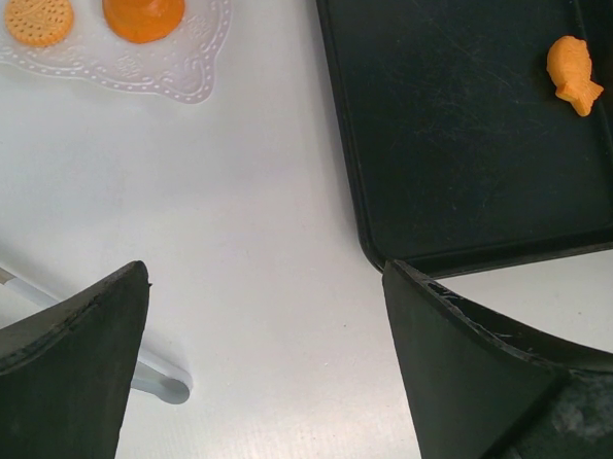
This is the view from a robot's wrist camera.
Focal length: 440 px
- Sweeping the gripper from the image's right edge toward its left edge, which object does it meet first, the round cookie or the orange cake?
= the orange cake
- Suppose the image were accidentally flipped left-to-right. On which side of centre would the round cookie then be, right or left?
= right
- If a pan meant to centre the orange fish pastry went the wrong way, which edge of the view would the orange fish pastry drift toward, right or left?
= right
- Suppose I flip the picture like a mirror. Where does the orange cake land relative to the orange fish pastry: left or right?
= right
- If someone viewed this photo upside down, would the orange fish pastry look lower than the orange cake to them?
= no
